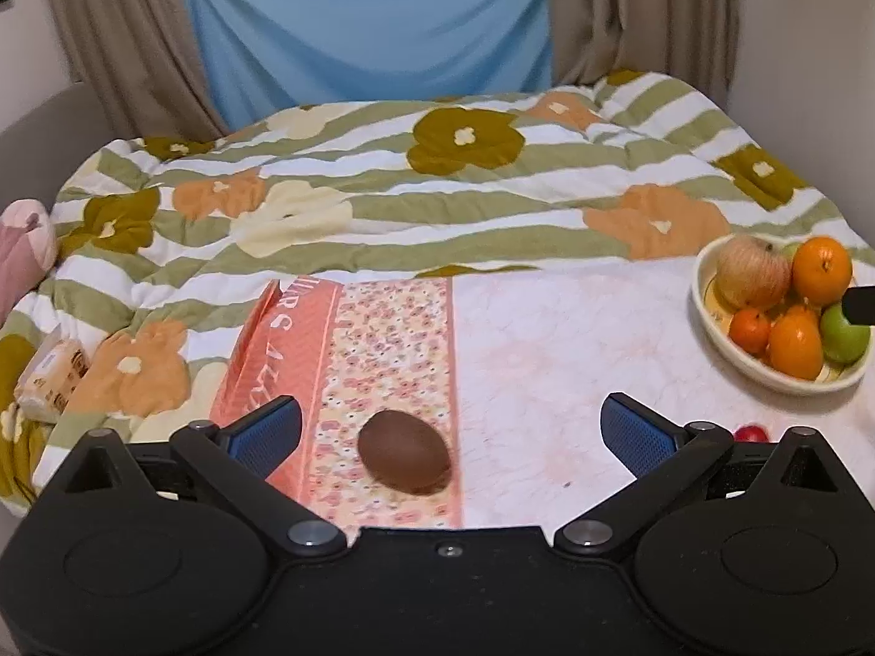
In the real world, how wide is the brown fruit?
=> About 0.066 m.
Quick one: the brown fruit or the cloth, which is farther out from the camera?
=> The cloth.
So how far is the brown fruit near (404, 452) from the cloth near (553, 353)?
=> About 0.151 m.
